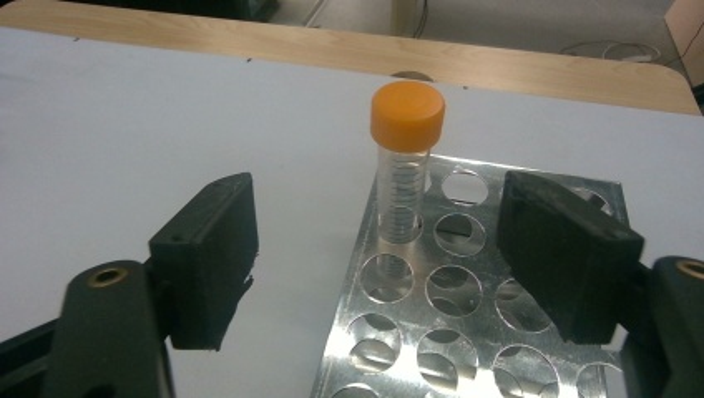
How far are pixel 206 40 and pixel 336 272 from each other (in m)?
0.335

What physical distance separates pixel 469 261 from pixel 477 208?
2.5 cm

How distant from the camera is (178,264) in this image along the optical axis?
0.068 m

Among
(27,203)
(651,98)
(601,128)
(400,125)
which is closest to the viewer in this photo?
(400,125)

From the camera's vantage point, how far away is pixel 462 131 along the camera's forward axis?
275mm

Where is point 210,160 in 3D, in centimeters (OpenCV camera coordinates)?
(-10.5, -2.9, 26.7)

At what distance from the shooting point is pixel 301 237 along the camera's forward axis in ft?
0.737

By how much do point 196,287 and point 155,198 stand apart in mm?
208

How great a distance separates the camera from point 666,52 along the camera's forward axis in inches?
58.26

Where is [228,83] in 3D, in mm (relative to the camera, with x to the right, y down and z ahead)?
(-110, -103, 322)

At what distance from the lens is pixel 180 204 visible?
0.243 metres

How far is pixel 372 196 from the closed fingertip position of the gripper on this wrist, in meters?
0.042

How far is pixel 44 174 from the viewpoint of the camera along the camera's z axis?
0.263 meters

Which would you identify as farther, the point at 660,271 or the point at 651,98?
the point at 651,98

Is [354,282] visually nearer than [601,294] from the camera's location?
No

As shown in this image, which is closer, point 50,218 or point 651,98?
point 50,218

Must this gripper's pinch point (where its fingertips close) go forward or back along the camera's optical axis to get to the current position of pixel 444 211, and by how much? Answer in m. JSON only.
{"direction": "forward", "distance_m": 0.032}

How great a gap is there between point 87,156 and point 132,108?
5.7cm

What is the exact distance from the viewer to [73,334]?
0.053 m

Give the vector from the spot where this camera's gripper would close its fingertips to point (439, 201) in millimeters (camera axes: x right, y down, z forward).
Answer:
(27, -5, 36)

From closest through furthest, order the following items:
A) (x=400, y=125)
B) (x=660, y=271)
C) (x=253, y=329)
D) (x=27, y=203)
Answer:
(x=660, y=271) < (x=400, y=125) < (x=253, y=329) < (x=27, y=203)

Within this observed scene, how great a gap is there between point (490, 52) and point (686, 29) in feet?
5.571

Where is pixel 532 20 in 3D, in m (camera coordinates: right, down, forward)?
(0.842, -0.831, 1.670)

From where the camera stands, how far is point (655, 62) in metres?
1.444

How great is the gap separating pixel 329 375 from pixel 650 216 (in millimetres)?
230

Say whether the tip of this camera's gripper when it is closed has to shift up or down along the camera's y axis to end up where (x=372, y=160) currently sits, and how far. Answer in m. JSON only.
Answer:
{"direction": "up", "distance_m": 0.034}

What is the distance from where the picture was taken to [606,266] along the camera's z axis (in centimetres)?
7.1
